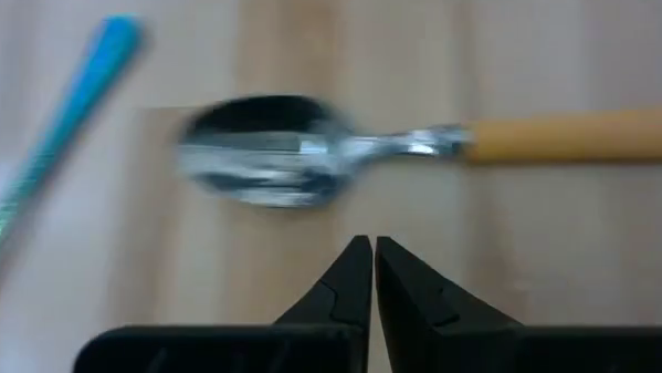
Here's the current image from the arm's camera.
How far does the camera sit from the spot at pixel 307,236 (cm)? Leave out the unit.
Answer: 13
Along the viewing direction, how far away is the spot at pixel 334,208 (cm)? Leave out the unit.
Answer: 13
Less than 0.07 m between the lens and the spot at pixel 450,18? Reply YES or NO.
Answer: NO
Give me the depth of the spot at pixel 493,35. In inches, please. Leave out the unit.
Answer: 5
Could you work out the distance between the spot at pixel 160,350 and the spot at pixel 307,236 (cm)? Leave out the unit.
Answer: 10
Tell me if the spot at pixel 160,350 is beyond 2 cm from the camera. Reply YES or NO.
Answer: YES
